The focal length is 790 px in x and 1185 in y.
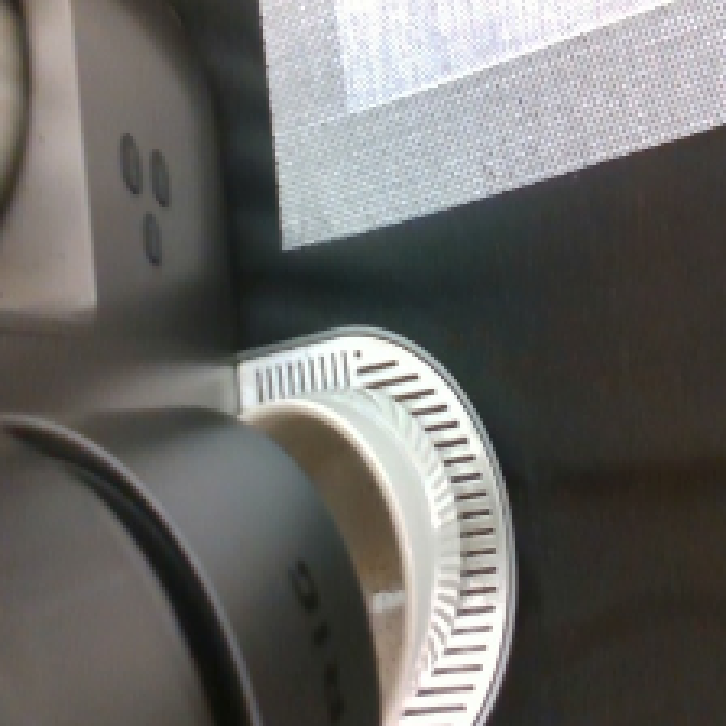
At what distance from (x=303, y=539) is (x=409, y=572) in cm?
11.1

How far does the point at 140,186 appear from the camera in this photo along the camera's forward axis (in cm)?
32.9

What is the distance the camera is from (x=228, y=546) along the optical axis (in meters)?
0.150

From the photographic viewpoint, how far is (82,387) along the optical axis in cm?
27.7

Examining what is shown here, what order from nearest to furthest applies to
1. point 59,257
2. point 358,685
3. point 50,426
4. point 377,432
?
point 50,426, point 358,685, point 59,257, point 377,432

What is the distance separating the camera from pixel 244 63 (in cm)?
42.3

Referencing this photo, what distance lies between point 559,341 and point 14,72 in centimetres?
24.3

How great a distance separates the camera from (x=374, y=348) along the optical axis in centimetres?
37.8

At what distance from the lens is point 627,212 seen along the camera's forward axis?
1.217 feet

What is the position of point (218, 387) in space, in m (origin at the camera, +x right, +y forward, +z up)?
(-0.075, 0.380, -0.007)

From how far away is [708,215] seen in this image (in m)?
0.362

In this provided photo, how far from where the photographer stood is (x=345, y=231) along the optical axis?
1.335 feet

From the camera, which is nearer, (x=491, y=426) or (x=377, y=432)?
(x=377, y=432)

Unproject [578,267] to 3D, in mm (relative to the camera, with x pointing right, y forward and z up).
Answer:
(96, 376, 30)

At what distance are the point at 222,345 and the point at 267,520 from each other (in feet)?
0.749

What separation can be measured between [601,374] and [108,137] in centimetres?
22.6

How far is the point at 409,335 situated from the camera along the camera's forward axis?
396mm

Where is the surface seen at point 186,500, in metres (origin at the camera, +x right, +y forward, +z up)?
(-0.035, 0.148, -0.017)

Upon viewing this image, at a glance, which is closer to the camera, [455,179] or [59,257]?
[59,257]

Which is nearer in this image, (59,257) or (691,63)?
(59,257)

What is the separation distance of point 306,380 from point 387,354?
1.65 inches

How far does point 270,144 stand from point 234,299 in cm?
5.8

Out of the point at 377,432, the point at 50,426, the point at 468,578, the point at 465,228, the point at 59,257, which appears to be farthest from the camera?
the point at 465,228
